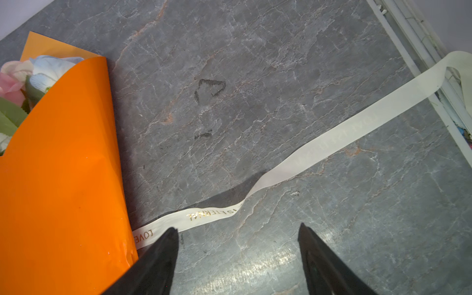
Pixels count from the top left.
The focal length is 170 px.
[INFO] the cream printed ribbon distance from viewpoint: 0.201 metres.
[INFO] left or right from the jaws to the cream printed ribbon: Right.
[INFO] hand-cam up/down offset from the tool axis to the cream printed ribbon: 0.016 metres up.
